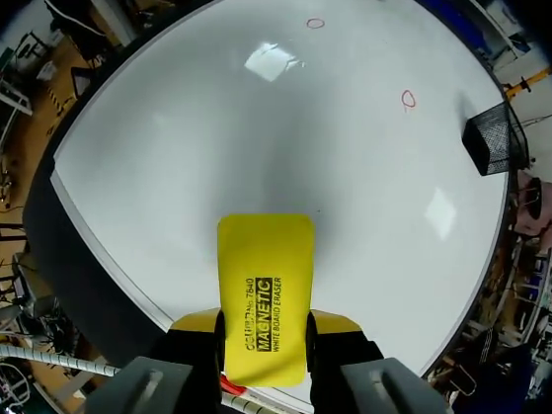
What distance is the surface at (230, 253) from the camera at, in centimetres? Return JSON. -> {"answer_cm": 9.0}
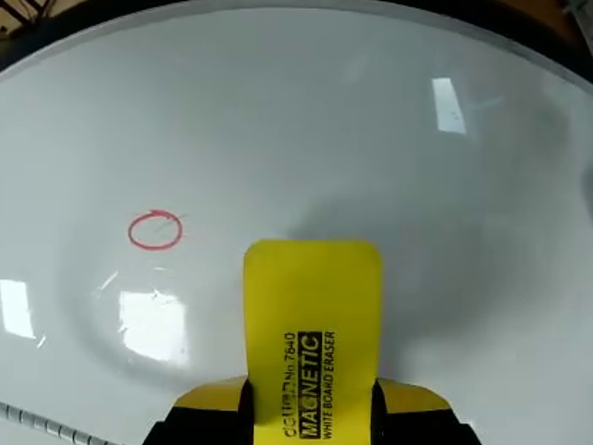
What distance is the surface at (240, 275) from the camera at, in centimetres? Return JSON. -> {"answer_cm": 14.9}
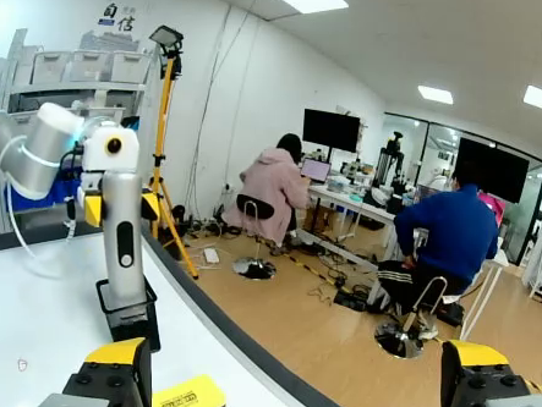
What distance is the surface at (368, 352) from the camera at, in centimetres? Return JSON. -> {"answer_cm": 130.3}
